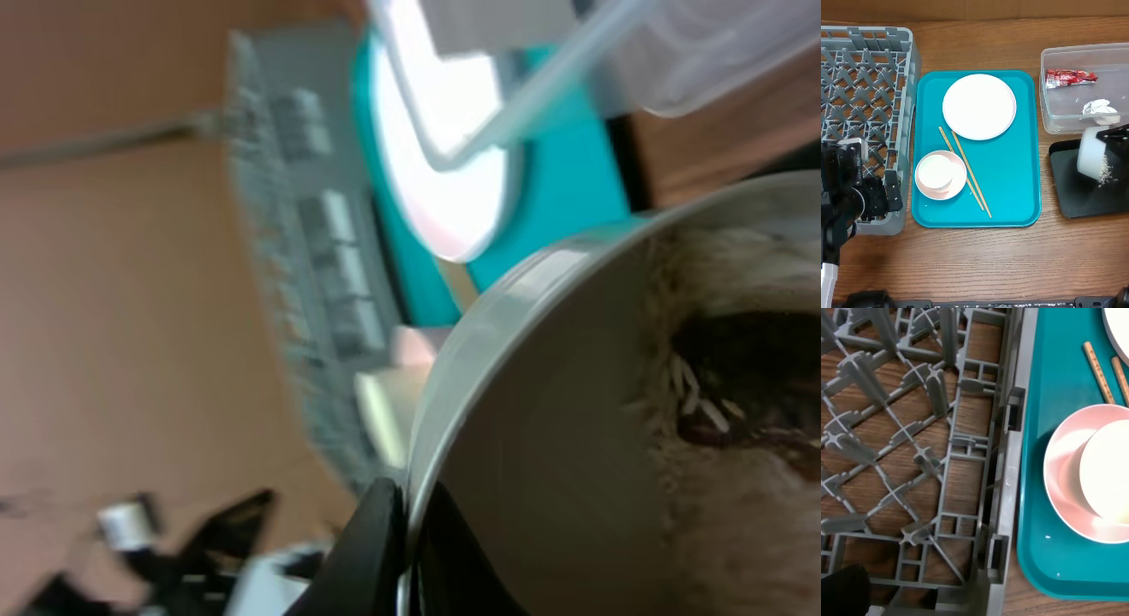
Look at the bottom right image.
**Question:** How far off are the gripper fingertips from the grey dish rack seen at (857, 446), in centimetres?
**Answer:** ~16.3 centimeters

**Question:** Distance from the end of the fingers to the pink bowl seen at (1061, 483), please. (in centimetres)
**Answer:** ~15.9 centimeters

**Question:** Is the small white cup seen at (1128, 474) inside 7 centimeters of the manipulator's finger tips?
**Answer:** no

